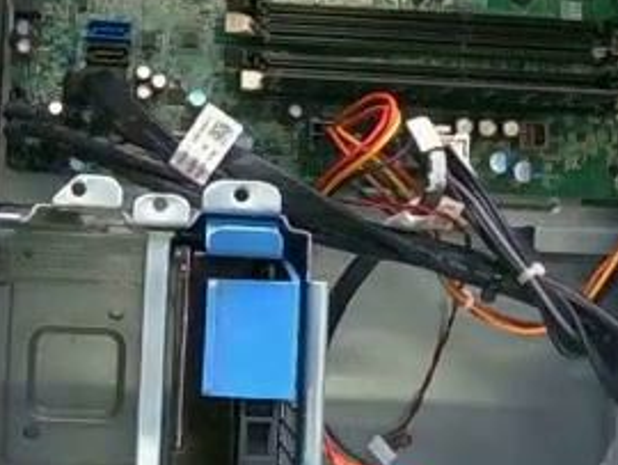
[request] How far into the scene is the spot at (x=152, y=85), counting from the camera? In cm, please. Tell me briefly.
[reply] The depth of the spot at (x=152, y=85) is 33.7 centimeters.
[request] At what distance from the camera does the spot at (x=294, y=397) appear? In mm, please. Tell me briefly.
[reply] The estimated depth of the spot at (x=294, y=397) from the camera is 209 millimeters.
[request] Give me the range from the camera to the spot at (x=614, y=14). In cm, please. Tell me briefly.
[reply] In camera coordinates, the spot at (x=614, y=14) has a depth of 37.1 centimeters.
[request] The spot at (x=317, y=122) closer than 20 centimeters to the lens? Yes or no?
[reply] No.
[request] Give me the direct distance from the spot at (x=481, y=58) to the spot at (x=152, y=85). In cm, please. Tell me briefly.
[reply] The spot at (x=152, y=85) lies at a distance from the spot at (x=481, y=58) of about 12.5 centimeters.
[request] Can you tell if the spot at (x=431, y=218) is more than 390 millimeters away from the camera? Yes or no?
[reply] No.
